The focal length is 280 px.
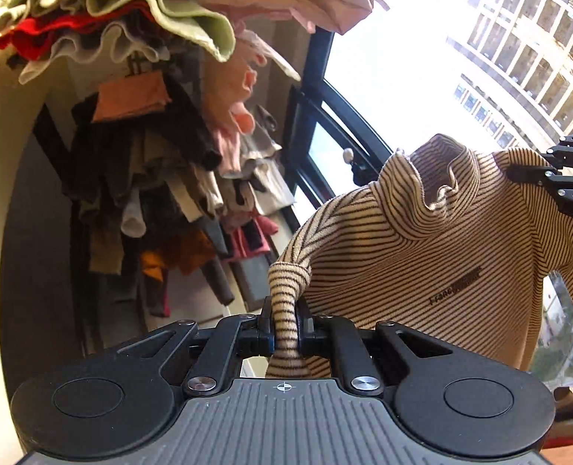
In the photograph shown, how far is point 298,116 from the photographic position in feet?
5.188

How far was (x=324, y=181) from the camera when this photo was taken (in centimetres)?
186.3

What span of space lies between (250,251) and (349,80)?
4.383ft

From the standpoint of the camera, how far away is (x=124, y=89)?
2.575ft

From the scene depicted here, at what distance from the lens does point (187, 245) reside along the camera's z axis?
1301 millimetres

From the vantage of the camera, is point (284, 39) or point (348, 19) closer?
point (348, 19)

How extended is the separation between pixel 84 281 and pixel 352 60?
5.680 feet

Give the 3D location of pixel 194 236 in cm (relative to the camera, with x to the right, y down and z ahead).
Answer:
(-44.6, 2.0, 129.9)

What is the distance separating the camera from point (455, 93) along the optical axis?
2.685 ft

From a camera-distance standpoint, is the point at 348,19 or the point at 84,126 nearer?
the point at 348,19

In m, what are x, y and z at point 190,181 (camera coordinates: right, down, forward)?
(-0.306, -0.166, 0.844)

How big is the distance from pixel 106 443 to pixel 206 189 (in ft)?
2.797

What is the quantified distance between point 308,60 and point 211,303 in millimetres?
1851

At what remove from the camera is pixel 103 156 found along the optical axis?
76.2 cm

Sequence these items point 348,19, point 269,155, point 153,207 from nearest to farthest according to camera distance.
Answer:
point 348,19
point 153,207
point 269,155

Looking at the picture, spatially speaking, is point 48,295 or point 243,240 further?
point 243,240

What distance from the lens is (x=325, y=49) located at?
1223 mm

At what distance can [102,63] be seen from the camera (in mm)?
837

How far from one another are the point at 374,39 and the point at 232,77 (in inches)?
30.63

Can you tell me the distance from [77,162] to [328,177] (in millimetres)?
1517

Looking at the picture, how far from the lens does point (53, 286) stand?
4.107 feet

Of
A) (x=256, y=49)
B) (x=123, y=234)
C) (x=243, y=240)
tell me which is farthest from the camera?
(x=243, y=240)

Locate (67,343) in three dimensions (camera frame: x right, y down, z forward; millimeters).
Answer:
(-1293, 653, 1162)
